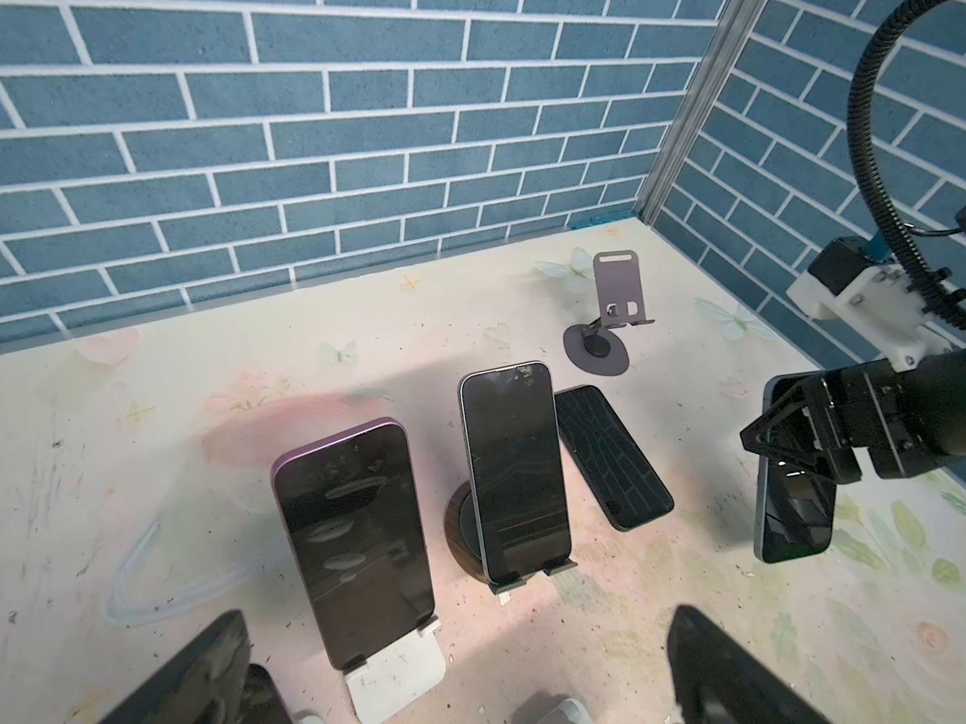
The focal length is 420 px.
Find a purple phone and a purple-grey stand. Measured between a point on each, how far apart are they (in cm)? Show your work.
Purple phone: pixel (342, 483), depth ≈ 21.9 cm
Purple-grey stand: pixel (594, 349), depth ≈ 52.3 cm
Difference in the image plane ≈ 24.2 cm
Depth difference = 52.3 - 21.9 = 30.4 cm
Straight-line distance = sqrt(difference in the image plane^2 + depth difference^2) = sqrt(24.2^2 + 30.4^2) = 38.9 cm
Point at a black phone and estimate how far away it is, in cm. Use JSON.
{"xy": [628, 489], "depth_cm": 40.8}
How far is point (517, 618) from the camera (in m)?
0.33
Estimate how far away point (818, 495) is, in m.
0.33
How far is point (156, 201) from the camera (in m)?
0.42
